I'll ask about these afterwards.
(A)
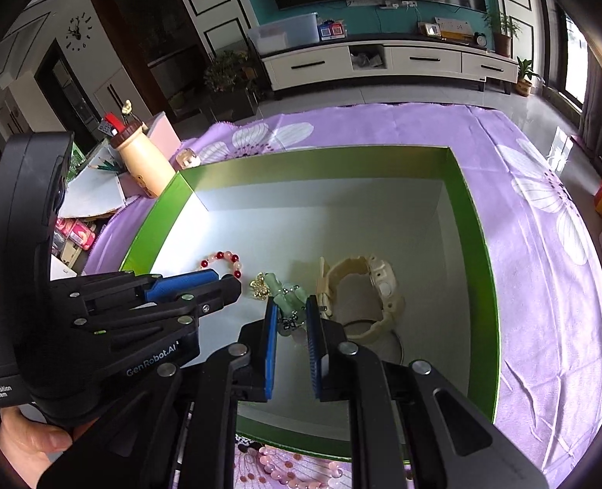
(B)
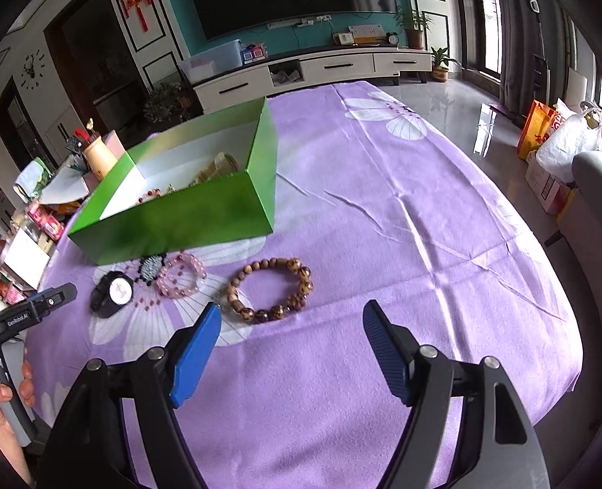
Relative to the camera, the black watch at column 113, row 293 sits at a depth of 18.8 cm.
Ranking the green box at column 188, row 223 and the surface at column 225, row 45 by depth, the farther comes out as the surface at column 225, row 45.
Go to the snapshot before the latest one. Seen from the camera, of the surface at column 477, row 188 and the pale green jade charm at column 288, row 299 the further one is the surface at column 477, row 188.
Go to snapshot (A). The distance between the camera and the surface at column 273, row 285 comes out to 13.5 cm.
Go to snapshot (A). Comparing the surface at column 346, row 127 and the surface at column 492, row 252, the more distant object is the surface at column 346, row 127.
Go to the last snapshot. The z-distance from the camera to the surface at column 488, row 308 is 13.9 cm.
